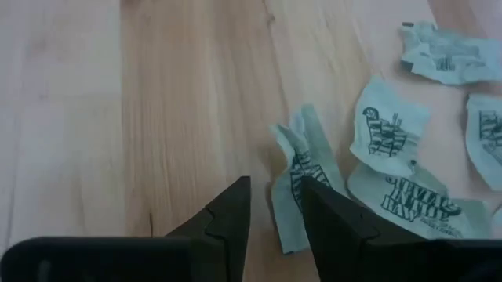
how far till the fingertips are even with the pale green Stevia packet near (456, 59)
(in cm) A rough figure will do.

5 cm.

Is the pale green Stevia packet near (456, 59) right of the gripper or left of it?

Right.

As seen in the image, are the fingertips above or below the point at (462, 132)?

Below.

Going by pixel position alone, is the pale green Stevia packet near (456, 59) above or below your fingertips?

Above.

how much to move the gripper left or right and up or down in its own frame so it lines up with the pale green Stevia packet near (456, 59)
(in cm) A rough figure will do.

Right 10 cm; up 5 cm.

